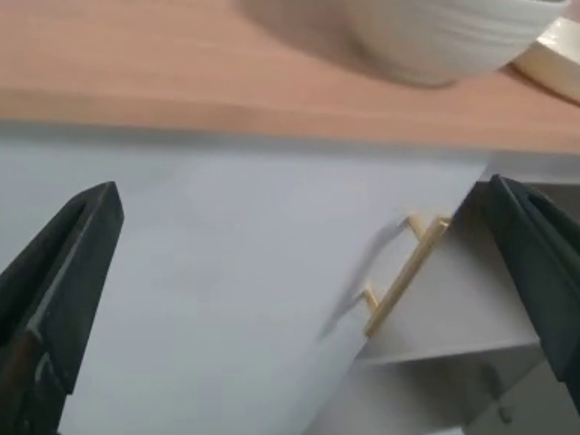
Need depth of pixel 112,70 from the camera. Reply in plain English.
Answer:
Roughly 21.3 centimetres from the viewpoint.
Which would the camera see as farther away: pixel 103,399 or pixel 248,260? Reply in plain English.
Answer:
The farther one is pixel 103,399.
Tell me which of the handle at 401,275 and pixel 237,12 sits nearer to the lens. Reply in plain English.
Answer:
It looks like pixel 237,12 is nearer.
